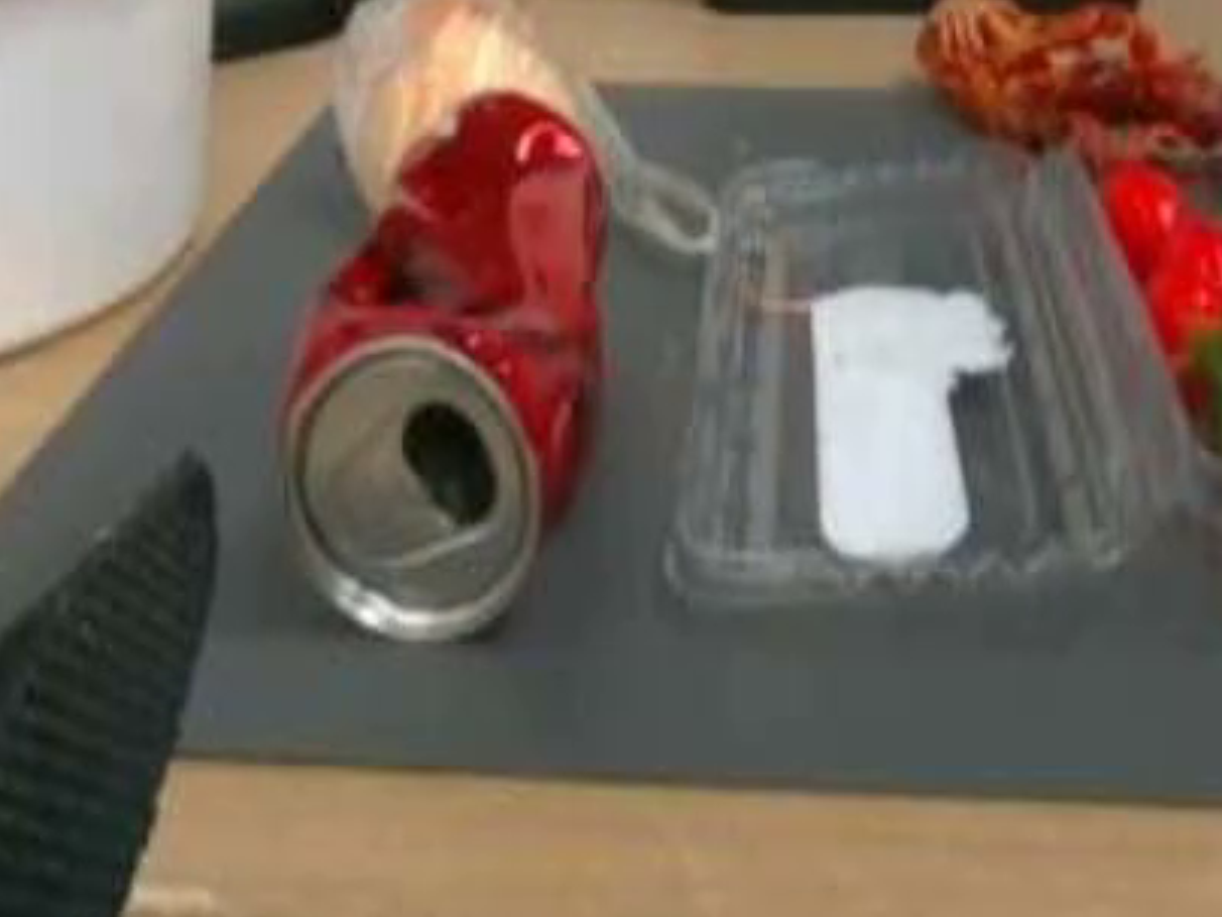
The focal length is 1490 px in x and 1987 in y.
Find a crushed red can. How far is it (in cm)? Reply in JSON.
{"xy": [446, 370], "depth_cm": 29.2}
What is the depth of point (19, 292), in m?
0.427
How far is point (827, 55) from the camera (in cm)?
70.1
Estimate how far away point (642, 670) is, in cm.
30.4
